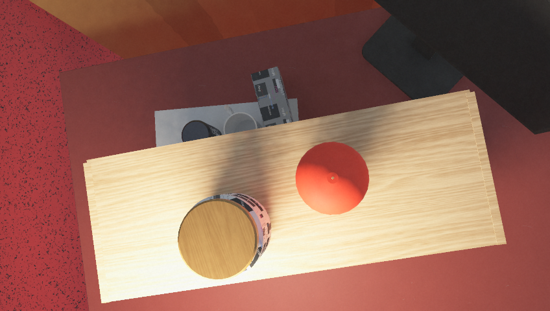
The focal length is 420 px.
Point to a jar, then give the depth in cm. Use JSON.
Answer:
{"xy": [224, 236], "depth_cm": 42.0}

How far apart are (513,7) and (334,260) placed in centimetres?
43.7

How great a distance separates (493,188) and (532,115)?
1.338ft

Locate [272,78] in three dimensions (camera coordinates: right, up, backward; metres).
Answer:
(-0.005, 0.169, -0.919)

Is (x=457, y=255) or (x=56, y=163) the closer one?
(x=457, y=255)

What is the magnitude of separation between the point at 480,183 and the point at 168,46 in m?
1.241

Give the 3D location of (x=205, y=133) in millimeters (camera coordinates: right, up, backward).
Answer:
(-149, 48, -906)

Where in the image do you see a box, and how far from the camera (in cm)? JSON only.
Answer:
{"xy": [272, 97], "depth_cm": 91.7}

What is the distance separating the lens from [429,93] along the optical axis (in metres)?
0.970

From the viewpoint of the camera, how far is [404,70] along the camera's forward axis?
980mm

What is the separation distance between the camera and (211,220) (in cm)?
42.2

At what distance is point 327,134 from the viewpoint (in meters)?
0.511

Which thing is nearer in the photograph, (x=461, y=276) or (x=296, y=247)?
(x=296, y=247)

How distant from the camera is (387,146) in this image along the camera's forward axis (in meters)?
0.502

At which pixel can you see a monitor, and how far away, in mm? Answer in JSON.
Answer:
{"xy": [474, 46], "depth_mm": 754}

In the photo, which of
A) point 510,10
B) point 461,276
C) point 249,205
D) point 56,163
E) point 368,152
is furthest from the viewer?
point 56,163

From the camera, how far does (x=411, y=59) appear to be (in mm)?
980

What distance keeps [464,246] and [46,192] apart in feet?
5.598

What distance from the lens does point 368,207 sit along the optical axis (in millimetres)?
500

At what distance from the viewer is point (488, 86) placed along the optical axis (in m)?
0.836
